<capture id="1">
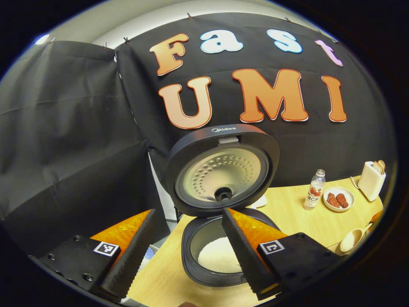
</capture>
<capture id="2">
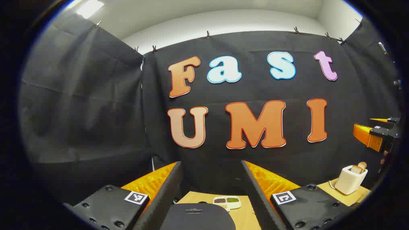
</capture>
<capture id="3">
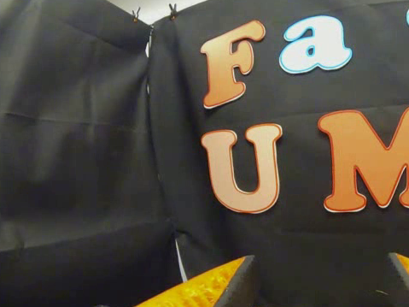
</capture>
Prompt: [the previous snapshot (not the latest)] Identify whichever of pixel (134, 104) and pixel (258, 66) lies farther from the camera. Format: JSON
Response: {"result": "pixel (134, 104)"}

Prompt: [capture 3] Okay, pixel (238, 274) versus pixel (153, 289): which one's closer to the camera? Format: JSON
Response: {"result": "pixel (238, 274)"}

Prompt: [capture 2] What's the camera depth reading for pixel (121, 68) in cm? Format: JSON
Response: {"result_cm": 86.7}

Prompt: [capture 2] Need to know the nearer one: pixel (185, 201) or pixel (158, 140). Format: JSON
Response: {"result": "pixel (185, 201)"}

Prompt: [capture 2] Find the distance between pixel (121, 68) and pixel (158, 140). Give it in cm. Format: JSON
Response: {"result_cm": 77.8}

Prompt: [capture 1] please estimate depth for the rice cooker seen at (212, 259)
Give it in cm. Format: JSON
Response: {"result_cm": 29.3}

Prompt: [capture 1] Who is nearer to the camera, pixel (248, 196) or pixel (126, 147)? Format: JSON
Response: {"result": "pixel (248, 196)"}

